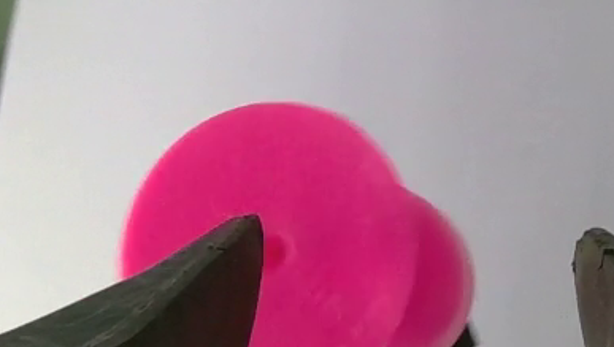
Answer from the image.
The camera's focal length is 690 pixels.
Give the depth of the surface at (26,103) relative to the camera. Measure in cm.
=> 97.7 cm
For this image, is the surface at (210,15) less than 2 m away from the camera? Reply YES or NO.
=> YES
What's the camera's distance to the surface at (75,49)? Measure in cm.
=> 98.3 cm
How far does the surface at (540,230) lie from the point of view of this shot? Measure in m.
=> 0.864 m
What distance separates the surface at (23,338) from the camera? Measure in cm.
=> 9.1 cm
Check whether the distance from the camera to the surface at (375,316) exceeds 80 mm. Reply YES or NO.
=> YES
